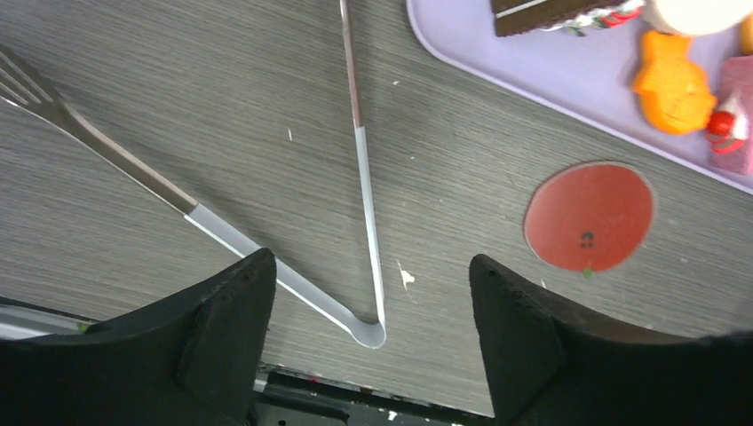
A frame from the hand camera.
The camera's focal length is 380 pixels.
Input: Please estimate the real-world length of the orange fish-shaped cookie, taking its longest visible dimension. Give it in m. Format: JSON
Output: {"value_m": 0.062}
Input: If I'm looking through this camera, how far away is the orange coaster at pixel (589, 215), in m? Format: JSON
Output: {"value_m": 0.254}
